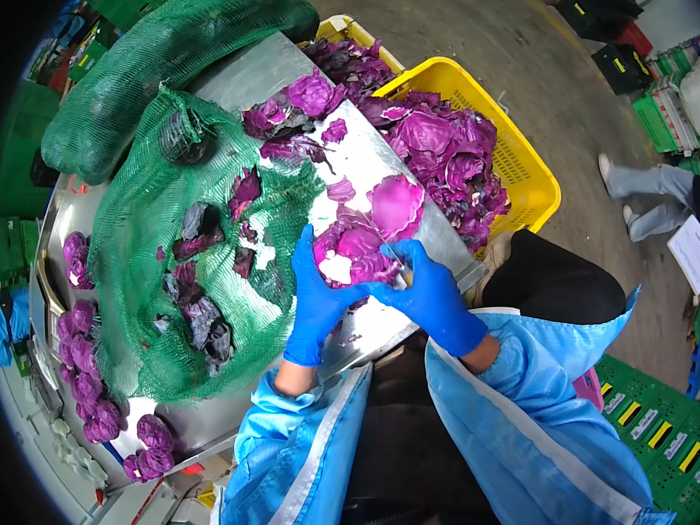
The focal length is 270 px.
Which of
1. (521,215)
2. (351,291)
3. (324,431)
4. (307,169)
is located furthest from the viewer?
(521,215)

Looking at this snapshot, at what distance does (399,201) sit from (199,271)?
1.210ft

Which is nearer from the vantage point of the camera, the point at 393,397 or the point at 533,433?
the point at 533,433

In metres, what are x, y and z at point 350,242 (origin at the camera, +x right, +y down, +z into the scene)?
(0.000, -0.027, 0.366)

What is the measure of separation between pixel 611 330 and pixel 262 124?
645 millimetres

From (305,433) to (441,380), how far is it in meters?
0.16

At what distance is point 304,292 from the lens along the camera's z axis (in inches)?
14.12

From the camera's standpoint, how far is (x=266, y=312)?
18.19 inches

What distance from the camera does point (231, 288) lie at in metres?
0.47

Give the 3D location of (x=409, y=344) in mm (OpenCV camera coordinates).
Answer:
(93, 131, 408)

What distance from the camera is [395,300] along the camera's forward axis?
0.32 meters

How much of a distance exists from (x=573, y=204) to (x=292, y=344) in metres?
1.63

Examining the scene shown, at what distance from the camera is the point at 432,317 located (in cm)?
30.5

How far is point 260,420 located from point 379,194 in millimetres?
385

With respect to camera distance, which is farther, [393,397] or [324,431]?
[393,397]

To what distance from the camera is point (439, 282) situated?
1.043ft

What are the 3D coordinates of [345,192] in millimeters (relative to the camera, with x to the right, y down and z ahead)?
(-9, -120, 452)

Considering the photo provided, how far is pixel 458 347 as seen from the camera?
0.968ft

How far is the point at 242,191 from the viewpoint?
45.7cm

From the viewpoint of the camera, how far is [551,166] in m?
1.14

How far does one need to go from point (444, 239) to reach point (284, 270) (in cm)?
27.3

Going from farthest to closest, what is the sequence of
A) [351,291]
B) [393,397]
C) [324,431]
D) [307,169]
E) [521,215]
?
1. [521,215]
2. [307,169]
3. [351,291]
4. [393,397]
5. [324,431]

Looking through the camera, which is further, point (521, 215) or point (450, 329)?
point (521, 215)
